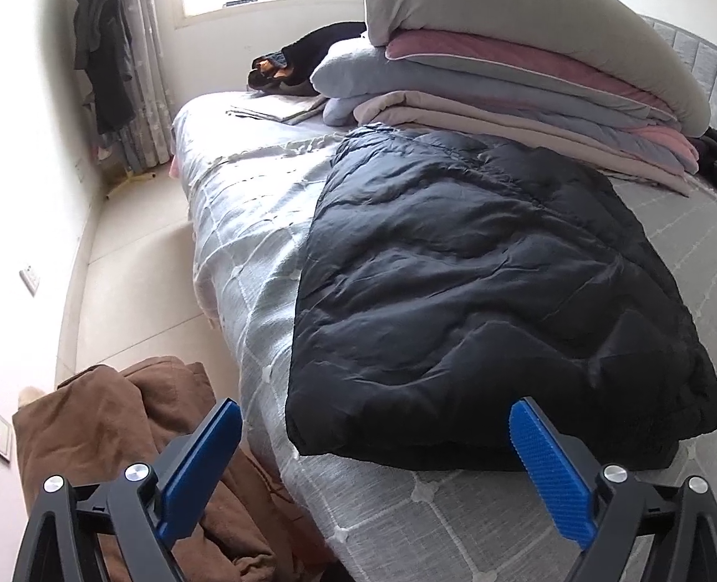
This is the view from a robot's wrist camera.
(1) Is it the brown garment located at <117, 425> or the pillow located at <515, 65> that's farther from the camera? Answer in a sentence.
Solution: The pillow is more distant.
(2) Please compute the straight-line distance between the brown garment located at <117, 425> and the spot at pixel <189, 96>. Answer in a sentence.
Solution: My estimate is 2280 mm.
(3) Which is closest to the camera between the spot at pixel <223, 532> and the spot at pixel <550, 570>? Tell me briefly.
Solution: Should be the spot at pixel <550, 570>.
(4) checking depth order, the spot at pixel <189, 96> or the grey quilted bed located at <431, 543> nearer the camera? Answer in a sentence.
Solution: The grey quilted bed located at <431, 543> is the nearer one.
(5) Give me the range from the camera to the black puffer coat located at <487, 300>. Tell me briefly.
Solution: Approximately 166 mm.
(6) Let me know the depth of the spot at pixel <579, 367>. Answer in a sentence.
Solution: It's roughly 143 mm from the lens.
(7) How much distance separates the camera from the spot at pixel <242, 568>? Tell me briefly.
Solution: Depth: 190 mm.
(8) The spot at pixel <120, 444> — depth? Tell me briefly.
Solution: Estimated at 258 mm.
